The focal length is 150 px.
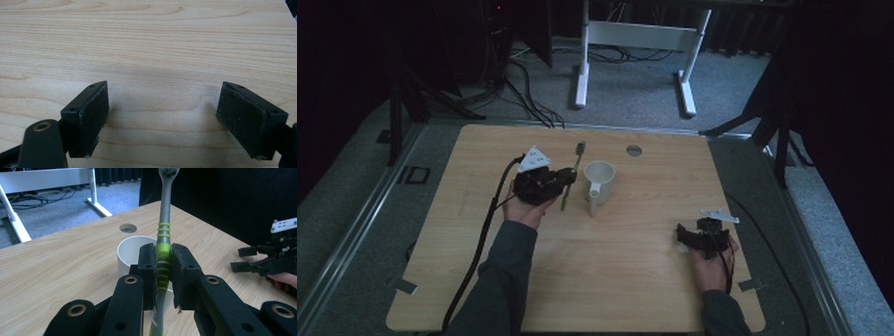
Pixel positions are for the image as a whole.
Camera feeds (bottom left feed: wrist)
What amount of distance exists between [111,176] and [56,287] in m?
2.29

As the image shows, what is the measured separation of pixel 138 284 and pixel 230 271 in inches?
14.38

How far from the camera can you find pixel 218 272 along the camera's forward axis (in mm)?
362

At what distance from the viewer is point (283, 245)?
0.29 metres

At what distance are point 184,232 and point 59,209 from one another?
5.320 ft

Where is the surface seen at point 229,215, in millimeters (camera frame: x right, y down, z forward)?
(634, -290, 1186)

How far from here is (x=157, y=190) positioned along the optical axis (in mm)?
1353

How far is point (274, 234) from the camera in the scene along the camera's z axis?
29.8 centimetres

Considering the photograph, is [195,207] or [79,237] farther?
[195,207]

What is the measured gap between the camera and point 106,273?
314 mm

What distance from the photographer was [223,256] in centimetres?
41.1

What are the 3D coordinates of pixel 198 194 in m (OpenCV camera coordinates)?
(0.426, -0.488, 1.291)

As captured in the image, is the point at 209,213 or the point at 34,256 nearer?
the point at 34,256

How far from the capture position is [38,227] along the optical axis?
1369mm

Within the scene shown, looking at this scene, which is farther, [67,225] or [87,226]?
[67,225]

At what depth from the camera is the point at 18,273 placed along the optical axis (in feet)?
0.93

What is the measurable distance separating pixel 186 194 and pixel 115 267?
1.25 metres
